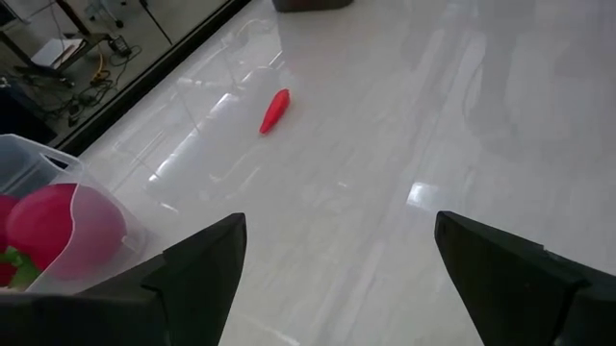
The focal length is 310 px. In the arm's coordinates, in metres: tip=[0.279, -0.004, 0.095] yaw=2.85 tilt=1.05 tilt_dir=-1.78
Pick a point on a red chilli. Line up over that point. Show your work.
Red chilli: pixel (274, 110)
Spot straight below the gripper: (355, 320)
Error right in the image ≈ -0.063 m
Error up in the image ≈ 0.207 m
Image right, in the arm's axes = (cos(yaw), sin(yaw)) = (cos(2.85), sin(2.85)) = (-0.958, 0.287)
Image up, in the arm's axes = (-sin(yaw), cos(yaw)) = (-0.287, -0.958)
Move = error right × image right + error up × image up = -0.063 × (-0.958, 0.287) + 0.207 × (-0.287, -0.958) = (0.001, -0.216) m
Goal = tip + move = (0.279, -0.004) + (0.001, -0.216) = (0.280, -0.220) m
Length of the move = √(0.001² + (-0.216)²) = 0.216 m
Lined up before the move (within 0.02 m)? 0.216 ≥ 0.02, so no
